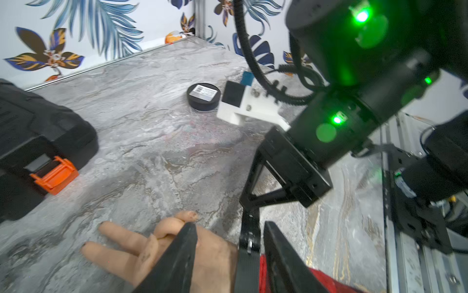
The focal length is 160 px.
hand lateral shift for the white label: Left by 63 mm.
the white label approach depth from the gripper tips: 335 mm.
